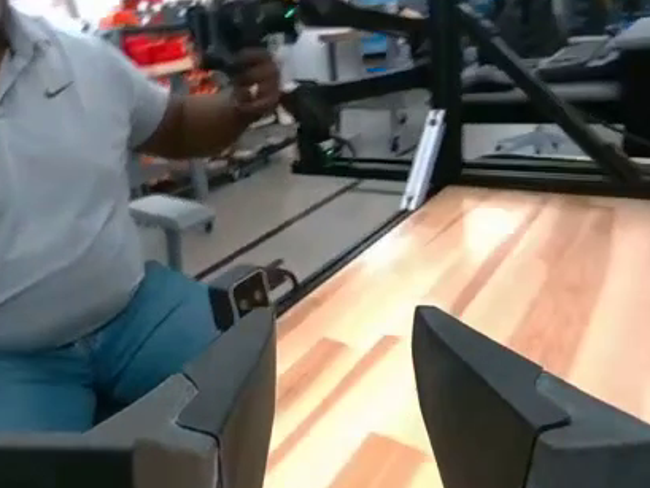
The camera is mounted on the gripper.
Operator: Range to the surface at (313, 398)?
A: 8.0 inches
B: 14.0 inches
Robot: B: 14.0 inches
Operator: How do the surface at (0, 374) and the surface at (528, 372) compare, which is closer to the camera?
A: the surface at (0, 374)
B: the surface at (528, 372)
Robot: B: the surface at (528, 372)
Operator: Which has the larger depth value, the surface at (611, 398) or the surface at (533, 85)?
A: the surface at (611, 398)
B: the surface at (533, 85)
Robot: B: the surface at (533, 85)
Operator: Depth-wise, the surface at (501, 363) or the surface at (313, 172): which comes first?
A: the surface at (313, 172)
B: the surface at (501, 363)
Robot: B: the surface at (501, 363)
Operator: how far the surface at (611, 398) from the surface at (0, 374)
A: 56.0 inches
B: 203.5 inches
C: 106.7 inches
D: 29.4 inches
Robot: D: 29.4 inches
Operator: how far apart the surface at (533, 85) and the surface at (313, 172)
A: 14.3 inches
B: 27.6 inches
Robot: A: 14.3 inches
